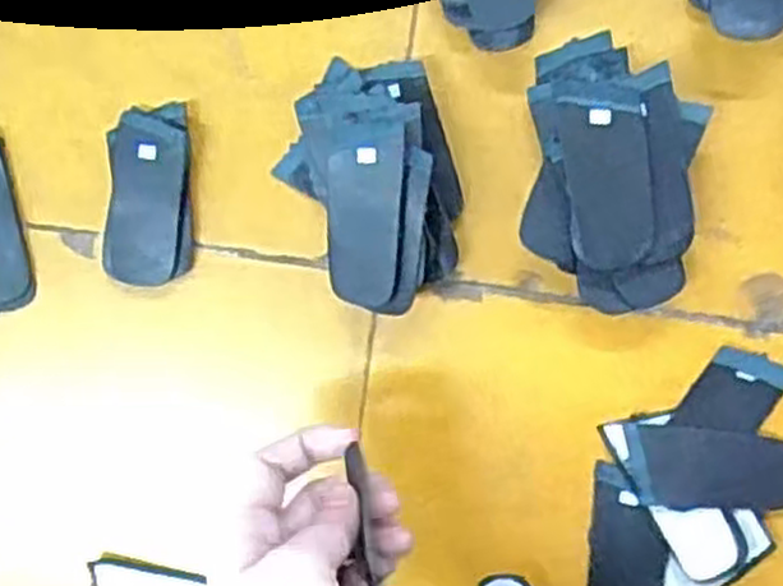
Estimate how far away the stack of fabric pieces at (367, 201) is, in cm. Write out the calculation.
Edges: (382, 63), (382, 314)
Physical size ≈ 10.4 cm
Apparent size = 314 − 63 = 251 px
Focal length ≈ 980 px
Distance = focal length × physical size / apparent size = 980 × 10.4 / 251 = 40.6 cm
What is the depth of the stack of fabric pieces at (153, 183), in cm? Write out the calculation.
Edges: (145, 109), (145, 287)
Physical size ≈ 7.8 cm
Apparent size = 287 − 109 = 178 px
Distance = focal length × physical size / apparent size = 980 × 7.8 / 178 = 42.9 cm
